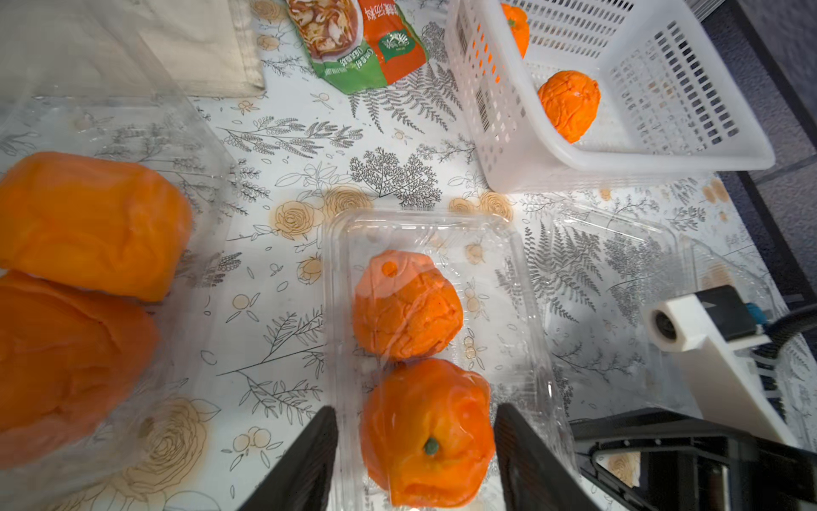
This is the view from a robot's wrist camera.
From the container located at [472, 245], the jaws are off to the left as seen in the photo.
toward the orange located at [407, 307], the camera-relative depth direction for the container located at [472, 245]: closer
